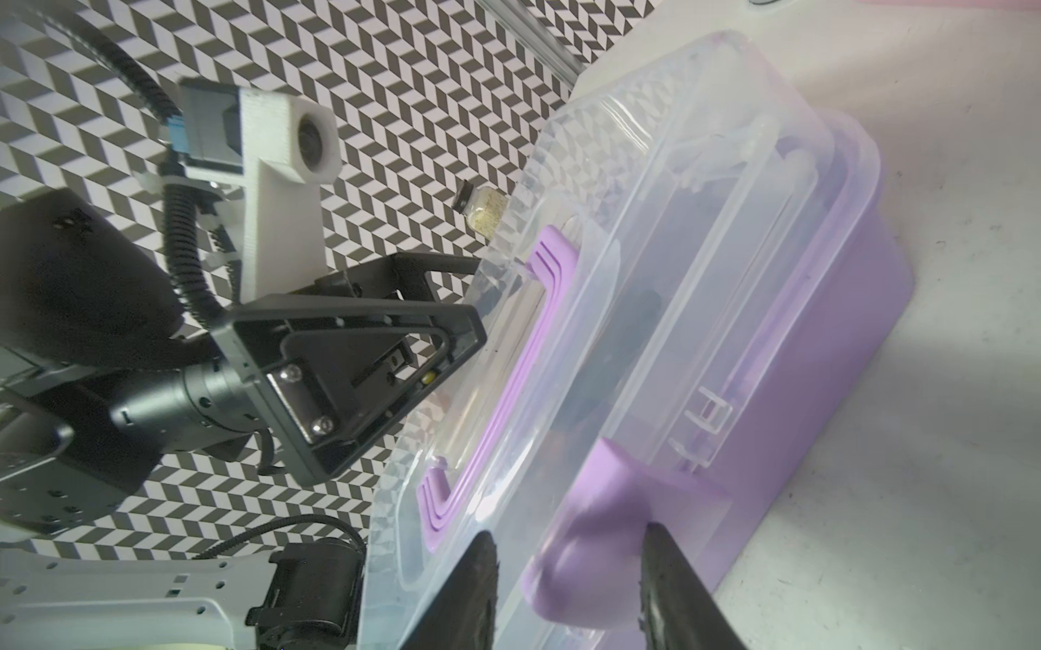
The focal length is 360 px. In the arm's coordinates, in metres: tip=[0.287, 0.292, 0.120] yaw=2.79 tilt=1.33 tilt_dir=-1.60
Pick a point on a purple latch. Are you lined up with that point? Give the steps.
Purple latch: pixel (597, 522)
Where the gripper would land if lowered straight down: (549, 543)
Offset right in the picture ≈ 0.014 m
Offset up in the picture ≈ 0.002 m
Picture right, in the arm's axes = (cos(yaw), sin(yaw)) = (cos(2.79), sin(2.79)) = (-0.939, 0.344)
Picture up, in the arm's axes = (-sin(yaw), cos(yaw)) = (-0.344, -0.939)
Move = offset right × picture right + offset up × picture up = 0.014 × (-0.939, 0.344) + 0.002 × (-0.344, -0.939) = (-0.014, 0.003) m
Target = tip + move = (0.287, 0.292) + (-0.014, 0.003) = (0.273, 0.295) m
Distance to move = √((-0.014)² + 0.003²) = 0.014 m
Lined up (within 0.02 m)? 0.014 < 0.02, so yes
